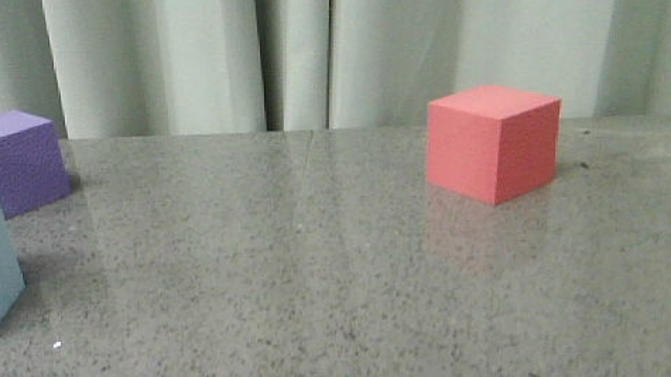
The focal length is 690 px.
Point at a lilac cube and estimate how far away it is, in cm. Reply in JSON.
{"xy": [16, 160], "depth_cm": 50.5}
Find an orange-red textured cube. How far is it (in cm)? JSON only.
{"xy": [492, 134], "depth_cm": 44.3}
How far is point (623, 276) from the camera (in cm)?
37.0
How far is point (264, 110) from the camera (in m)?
0.653
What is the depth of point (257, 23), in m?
0.622
